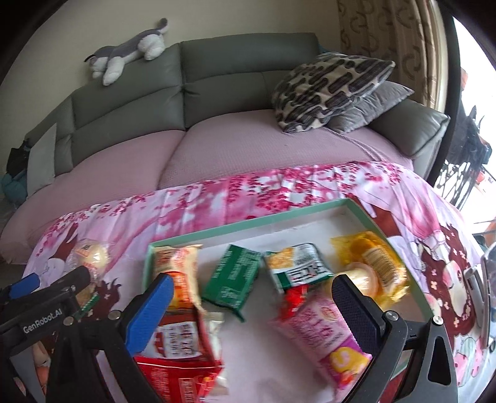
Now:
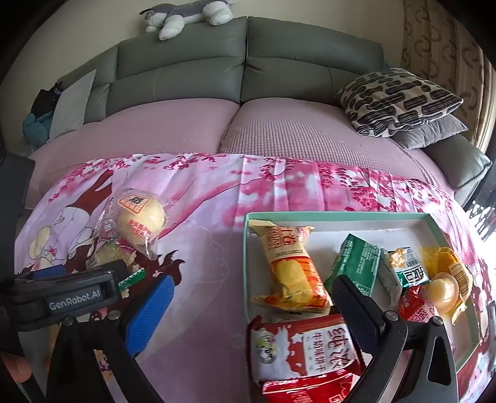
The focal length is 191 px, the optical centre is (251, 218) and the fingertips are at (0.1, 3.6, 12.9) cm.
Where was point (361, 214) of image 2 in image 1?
[257, 220]
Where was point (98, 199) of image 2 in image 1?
[69, 249]
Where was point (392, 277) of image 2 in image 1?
[271, 279]
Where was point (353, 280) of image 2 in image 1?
[224, 285]
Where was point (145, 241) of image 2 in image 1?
[94, 274]
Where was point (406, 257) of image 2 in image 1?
[297, 255]
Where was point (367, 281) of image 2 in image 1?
[239, 286]
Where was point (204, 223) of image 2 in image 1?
[133, 255]
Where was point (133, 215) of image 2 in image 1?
[84, 258]
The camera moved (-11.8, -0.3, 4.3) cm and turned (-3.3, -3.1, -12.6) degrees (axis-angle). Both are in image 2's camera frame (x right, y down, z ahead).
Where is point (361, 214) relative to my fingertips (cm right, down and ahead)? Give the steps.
Same point in image 1: (257, 220)
Lens distortion: too large to triangulate
Depth by eye ≈ 19.8 cm
Right of the camera ≈ 12.9 cm
Down from the camera ≈ -0.5 cm
Offset = (right, down, depth) - fingertips = (12.9, -0.5, 19.8) - (0.1, 3.6, 12.9) = (12.8, -4.1, 6.9) cm
Between the fingers? no
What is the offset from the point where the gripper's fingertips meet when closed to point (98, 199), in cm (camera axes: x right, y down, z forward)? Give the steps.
Same point in image 1: (69, 249)
Lens distortion: too large to triangulate
Depth by eye ≈ 22.3 cm
Right of the camera ≈ -23.5 cm
Down from the camera ≈ -2.9 cm
Offset = (right, down, depth) - fingertips = (-23.5, -2.9, 22.3) - (0.1, 3.6, 12.9) = (-23.6, -6.5, 9.4) cm
Between the fingers? no
